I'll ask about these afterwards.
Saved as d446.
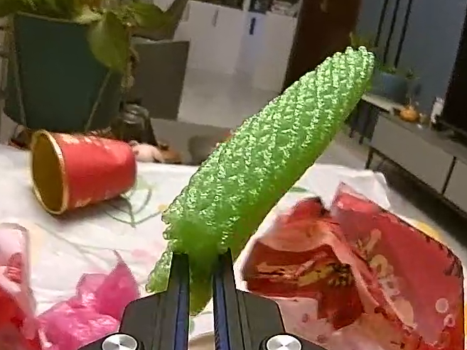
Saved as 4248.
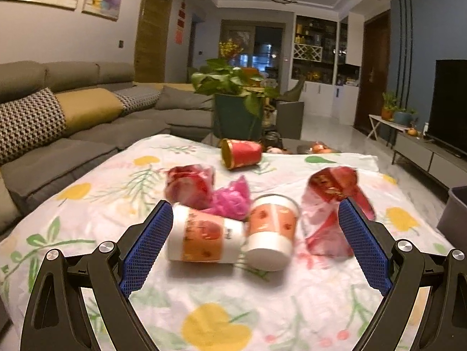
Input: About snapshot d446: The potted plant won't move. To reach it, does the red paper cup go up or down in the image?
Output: up
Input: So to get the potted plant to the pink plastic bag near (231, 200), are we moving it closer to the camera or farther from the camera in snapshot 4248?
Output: closer
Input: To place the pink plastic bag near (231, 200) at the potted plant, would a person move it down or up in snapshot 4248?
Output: up
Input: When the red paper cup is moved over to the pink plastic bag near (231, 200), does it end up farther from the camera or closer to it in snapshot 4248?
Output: closer
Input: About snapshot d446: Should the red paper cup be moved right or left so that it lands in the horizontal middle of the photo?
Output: right
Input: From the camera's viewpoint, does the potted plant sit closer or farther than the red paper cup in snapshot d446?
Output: farther
